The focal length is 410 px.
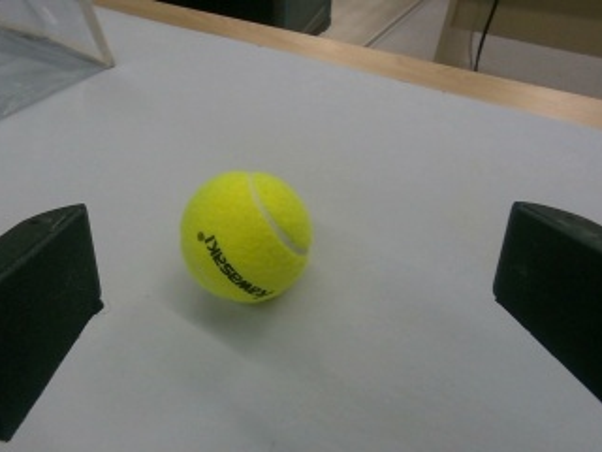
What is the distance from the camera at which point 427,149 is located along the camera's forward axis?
323mm

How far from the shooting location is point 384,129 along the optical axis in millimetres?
341

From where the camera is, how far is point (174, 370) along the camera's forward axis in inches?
7.56

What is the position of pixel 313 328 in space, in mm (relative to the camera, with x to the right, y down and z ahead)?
(6, 53, 212)

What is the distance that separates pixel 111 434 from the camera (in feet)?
0.560

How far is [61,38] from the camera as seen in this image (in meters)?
0.435

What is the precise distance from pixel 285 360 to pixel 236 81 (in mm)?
285

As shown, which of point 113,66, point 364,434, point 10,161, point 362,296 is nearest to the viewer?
point 364,434

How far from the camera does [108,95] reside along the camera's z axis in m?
0.368

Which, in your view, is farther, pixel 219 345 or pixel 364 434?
pixel 219 345

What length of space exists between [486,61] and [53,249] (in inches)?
65.06

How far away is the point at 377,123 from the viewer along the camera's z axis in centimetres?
34.6

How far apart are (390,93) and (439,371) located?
0.264 meters

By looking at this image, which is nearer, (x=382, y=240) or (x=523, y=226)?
(x=523, y=226)

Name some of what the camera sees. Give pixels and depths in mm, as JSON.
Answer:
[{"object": "ball", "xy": [245, 234], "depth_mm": 178}]

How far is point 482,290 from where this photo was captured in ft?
0.763

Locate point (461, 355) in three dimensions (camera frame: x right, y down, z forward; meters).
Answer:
(0.078, 0.063, 0.205)

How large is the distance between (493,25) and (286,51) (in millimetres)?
1170
